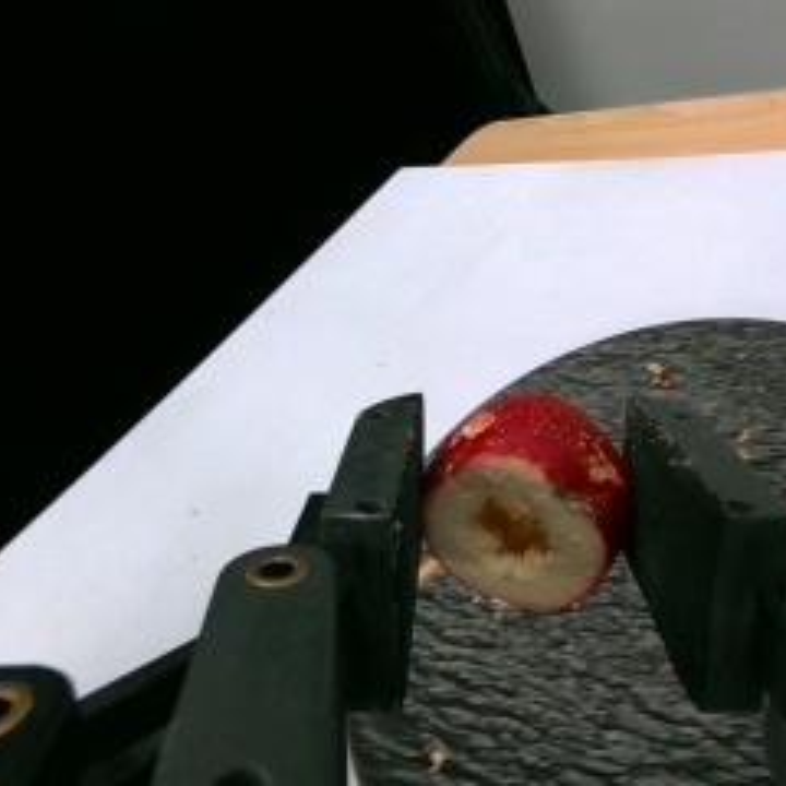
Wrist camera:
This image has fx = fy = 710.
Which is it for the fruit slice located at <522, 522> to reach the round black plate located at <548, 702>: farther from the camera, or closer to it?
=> farther
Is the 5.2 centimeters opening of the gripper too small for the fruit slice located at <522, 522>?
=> no
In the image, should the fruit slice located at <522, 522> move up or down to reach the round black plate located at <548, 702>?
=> down
